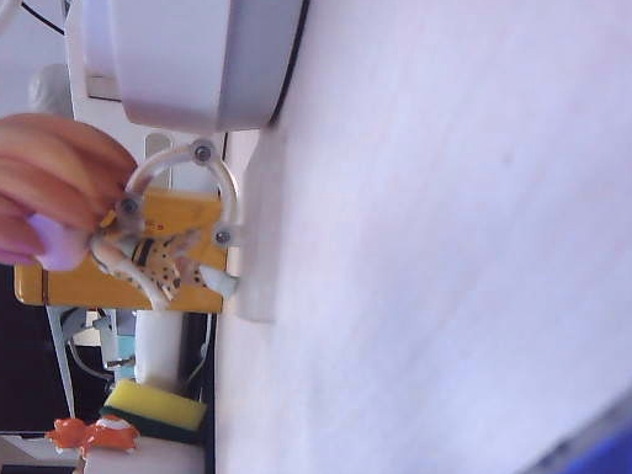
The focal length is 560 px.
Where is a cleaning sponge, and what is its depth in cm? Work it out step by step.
Pixel: (163, 415)
Edge pixels: (107, 398), (199, 427)
Apparent size = sqrt((199 - 107)**2 + (427 - 398)**2) = 96 px
Actual size ~ 6.9 cm
Distance from the camera = focal length * actual size / apparent size = 560 * 6.9 / 96 = 40.2 cm
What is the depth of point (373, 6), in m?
0.095
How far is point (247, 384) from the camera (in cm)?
23.4
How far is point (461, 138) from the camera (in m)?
0.061
